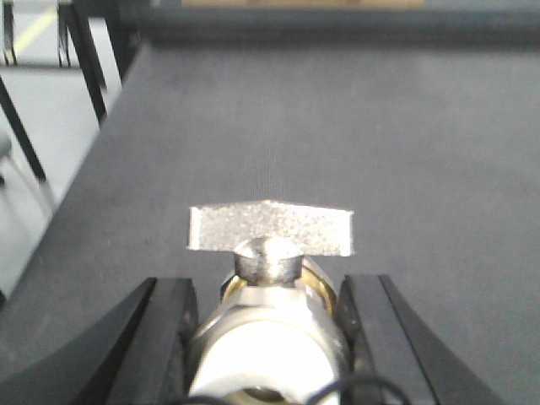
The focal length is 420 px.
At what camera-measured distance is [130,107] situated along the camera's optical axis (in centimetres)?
69.5

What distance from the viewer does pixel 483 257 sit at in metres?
0.450

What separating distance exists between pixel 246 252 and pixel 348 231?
0.051 m

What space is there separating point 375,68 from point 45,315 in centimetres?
65.9

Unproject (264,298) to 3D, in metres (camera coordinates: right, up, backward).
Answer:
(0.001, -0.028, -0.103)

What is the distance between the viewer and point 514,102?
68.7 centimetres

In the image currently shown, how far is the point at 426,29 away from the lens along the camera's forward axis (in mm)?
814

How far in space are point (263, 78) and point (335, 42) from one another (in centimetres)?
19.2

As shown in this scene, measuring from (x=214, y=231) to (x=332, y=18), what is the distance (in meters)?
0.757

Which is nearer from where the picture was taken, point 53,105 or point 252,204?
point 252,204

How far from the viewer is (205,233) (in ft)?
0.472

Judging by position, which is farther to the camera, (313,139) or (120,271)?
(313,139)

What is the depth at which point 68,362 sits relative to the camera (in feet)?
0.253

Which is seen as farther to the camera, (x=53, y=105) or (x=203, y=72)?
(x=53, y=105)

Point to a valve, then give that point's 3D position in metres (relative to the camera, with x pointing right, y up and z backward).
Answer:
[267, 230], at (0.002, -0.014, -0.124)

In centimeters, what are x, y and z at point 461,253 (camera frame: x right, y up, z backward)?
(21.9, -7.4, -45.5)

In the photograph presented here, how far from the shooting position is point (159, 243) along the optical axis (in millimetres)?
469

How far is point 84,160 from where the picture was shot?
586 millimetres
